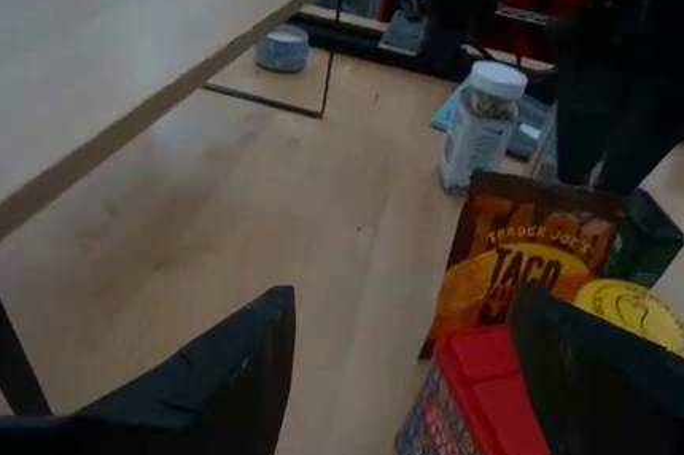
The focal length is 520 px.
| the yellow lid horizontal side vs hand | right |
| the brown packet from gripper fingertips (cm) | 16.5 |
| forward distance from fingertips along the gripper's pointing direction to the yellow lid (cm) | 8.8 |
